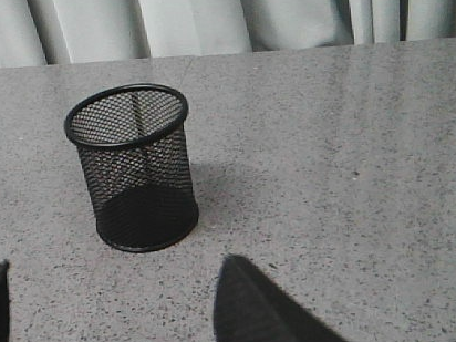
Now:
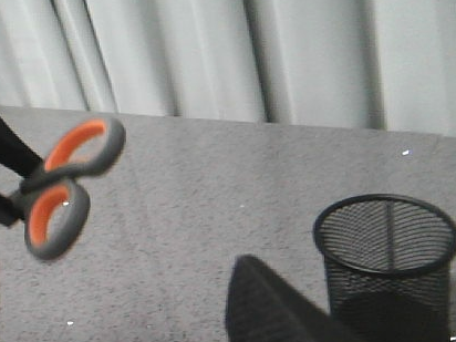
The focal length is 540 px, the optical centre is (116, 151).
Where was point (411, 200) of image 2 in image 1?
[150, 87]
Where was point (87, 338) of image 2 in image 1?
out of view
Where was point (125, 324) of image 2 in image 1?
out of view
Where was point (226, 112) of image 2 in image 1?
[6, 59]
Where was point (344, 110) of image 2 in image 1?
[114, 43]
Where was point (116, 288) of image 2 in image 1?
out of view
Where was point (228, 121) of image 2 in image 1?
[9, 68]
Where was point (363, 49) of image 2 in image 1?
out of view
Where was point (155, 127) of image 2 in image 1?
out of view
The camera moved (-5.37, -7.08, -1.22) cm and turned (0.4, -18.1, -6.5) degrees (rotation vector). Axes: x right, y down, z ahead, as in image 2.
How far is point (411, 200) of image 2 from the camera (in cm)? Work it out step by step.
Same point in image 1: (150, 87)
Lens distortion: small
Without the rotation = (150, 87) rotated by (-0.4, 18.1, 6.5) degrees = (338, 101)
Parallax in y = 101 - 200 = -99 px
Pixels from centre = 101 - 151 = -50 px
Depth = (focal length × move down - pixels from centre × move ahead) / parallax = (540 × (-7.08) - (-50) × (-1.22)) / (-99) = (-3823.2 - 61) / (-99) = -3884.2 / (-99) = 39.2 cm
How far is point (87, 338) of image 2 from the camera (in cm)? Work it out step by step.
Same point in image 1: out of view, so can't triangulate
Estimated depth ≈ 48.7 cm
